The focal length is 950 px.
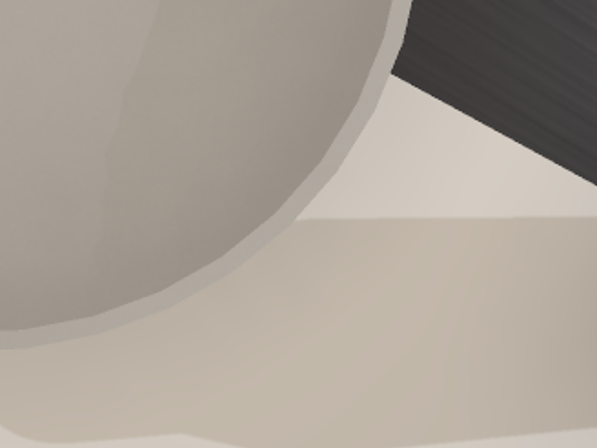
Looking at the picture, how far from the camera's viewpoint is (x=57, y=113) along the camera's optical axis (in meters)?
0.16

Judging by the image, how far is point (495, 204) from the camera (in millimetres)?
179

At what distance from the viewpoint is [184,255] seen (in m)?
0.15

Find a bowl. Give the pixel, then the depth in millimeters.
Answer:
(53, 4), 152 millimeters

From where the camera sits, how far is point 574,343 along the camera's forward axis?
0.624 ft

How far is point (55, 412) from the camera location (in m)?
0.18

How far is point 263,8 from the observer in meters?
0.15

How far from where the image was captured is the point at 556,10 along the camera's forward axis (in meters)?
0.17

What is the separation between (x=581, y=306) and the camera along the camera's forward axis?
0.19 metres

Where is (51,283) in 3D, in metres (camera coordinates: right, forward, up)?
(-0.038, 0.149, -0.009)
